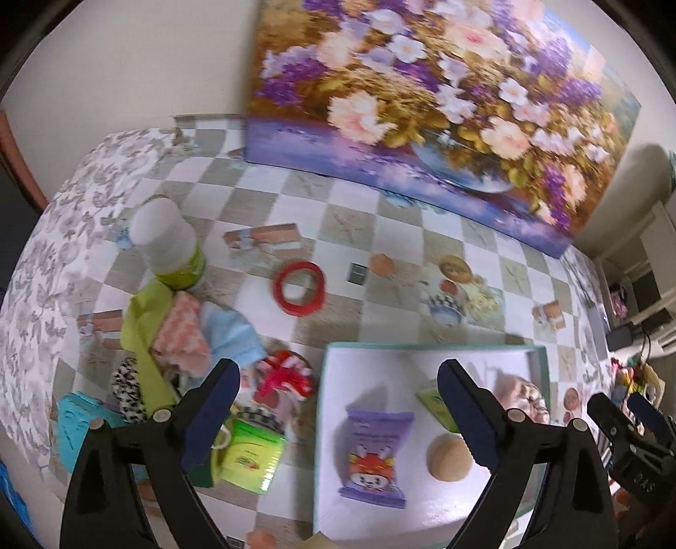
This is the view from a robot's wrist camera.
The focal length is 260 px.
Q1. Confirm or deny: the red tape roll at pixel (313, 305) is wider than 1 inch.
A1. Yes.

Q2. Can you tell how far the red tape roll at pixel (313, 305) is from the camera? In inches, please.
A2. 10.0 inches.

